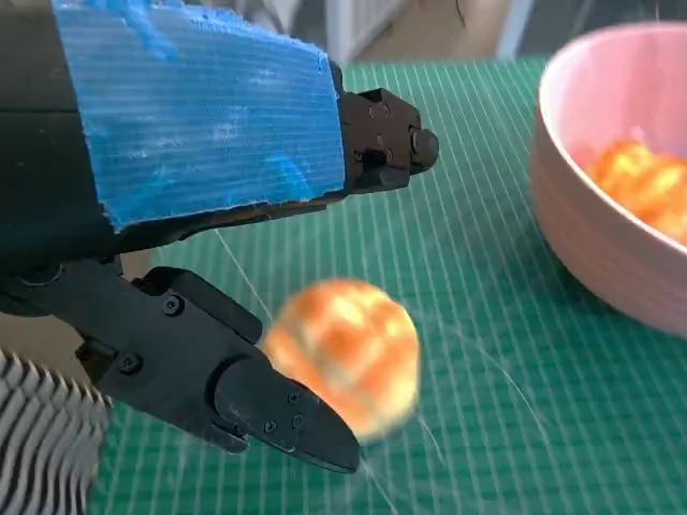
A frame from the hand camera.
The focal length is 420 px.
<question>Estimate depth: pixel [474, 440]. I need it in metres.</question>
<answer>About 0.214 metres</answer>
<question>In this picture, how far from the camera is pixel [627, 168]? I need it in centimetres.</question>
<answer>About 23.2 centimetres</answer>
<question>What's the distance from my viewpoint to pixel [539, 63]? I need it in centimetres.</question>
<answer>About 42.8 centimetres</answer>
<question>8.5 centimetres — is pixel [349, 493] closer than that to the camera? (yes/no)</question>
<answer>No</answer>
